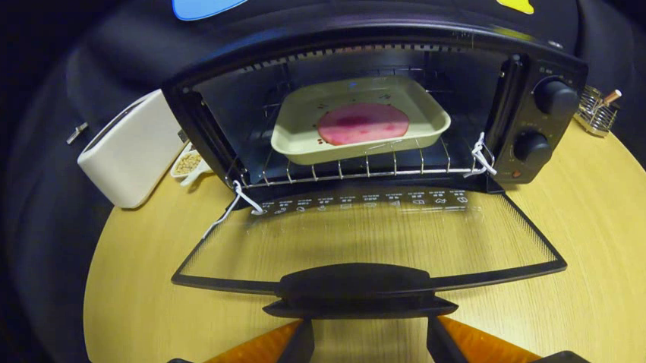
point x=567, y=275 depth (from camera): 0.126 meters.
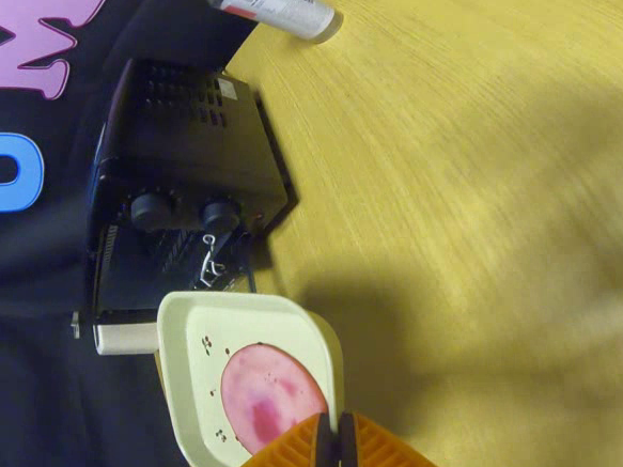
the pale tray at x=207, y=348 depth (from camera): 0.219 meters.
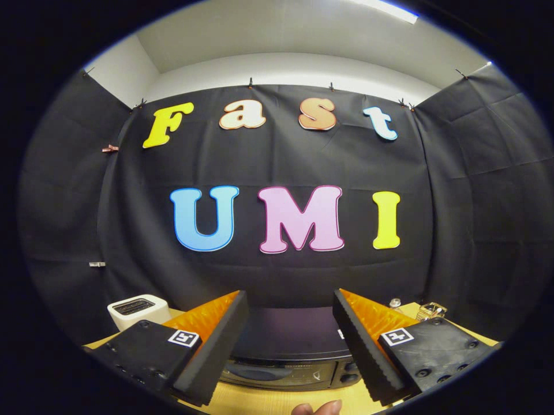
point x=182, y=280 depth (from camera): 0.719 meters.
